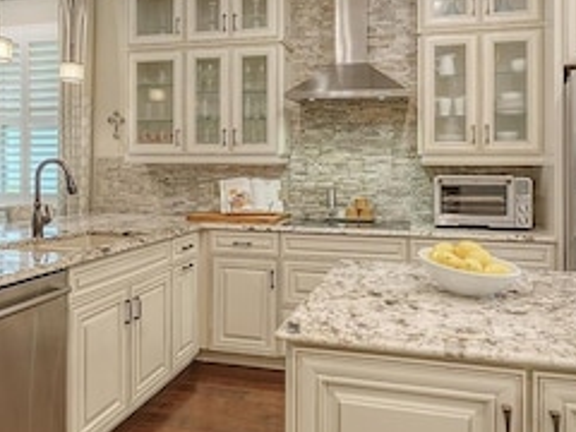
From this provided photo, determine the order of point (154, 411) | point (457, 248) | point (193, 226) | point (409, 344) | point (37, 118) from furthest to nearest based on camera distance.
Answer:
1. point (37, 118)
2. point (193, 226)
3. point (154, 411)
4. point (457, 248)
5. point (409, 344)

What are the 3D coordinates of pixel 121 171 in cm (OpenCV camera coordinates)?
(-140, -39, 461)

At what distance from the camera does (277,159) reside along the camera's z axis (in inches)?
160

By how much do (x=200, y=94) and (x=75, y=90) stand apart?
1.17 metres

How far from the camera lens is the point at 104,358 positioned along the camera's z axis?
8.62ft

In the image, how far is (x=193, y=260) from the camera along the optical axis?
3.70m

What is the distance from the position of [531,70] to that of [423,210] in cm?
118

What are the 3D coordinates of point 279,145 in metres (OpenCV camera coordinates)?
(-0.07, -0.52, 4.00)

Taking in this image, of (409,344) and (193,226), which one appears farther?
(193,226)

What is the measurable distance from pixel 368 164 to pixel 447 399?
2994mm

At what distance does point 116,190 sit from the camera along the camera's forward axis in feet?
15.2

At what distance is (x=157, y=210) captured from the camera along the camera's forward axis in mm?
4550

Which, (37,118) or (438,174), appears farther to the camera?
(37,118)

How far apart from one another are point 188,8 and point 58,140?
5.49ft

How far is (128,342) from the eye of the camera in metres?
2.85

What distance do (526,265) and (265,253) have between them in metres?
1.57

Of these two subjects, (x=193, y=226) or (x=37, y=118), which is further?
(x=37, y=118)

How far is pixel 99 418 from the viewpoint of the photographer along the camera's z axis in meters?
2.61

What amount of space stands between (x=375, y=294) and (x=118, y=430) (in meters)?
1.87

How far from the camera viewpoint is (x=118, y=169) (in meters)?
4.61

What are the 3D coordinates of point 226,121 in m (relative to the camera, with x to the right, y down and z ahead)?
(-0.46, -0.70, 4.02)

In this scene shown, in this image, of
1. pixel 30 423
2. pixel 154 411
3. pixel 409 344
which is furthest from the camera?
pixel 154 411

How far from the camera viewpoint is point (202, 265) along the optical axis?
383cm
